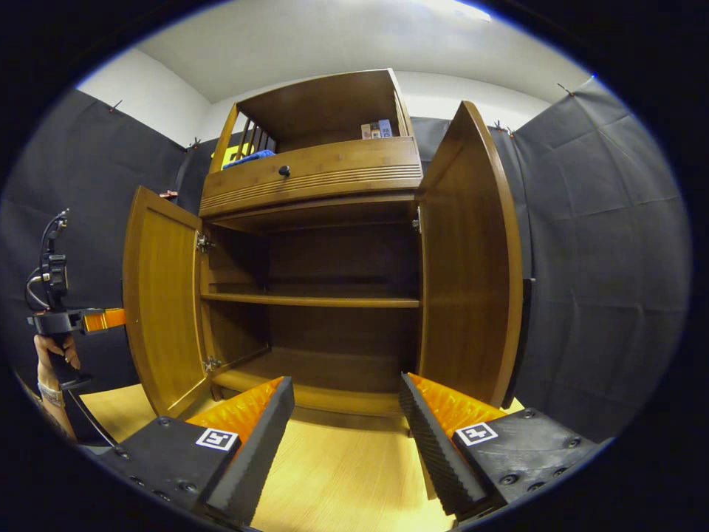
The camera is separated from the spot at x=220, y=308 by 57.4 centimetres.
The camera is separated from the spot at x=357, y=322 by 77.8 centimetres.
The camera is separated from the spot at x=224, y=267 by 59.2 centimetres.
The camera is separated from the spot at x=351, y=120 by 79.0 centimetres.
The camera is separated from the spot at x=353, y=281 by 75.0 centimetres.
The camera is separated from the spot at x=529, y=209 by 82.7 centimetres.
